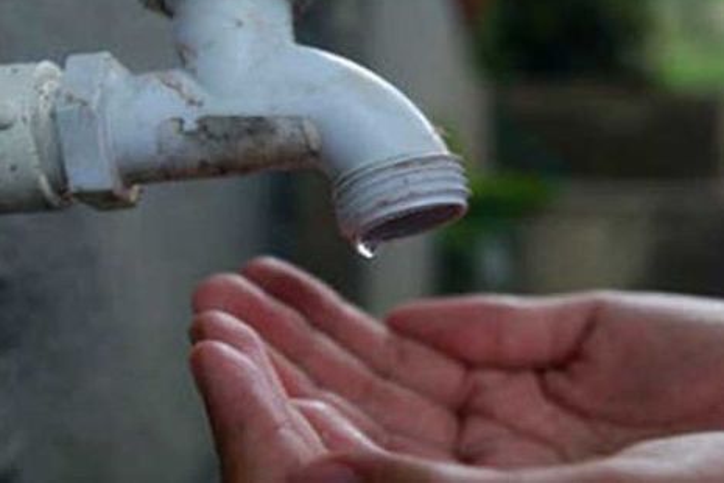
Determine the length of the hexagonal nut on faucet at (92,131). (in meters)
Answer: Roughly 0.028 m at its longest.
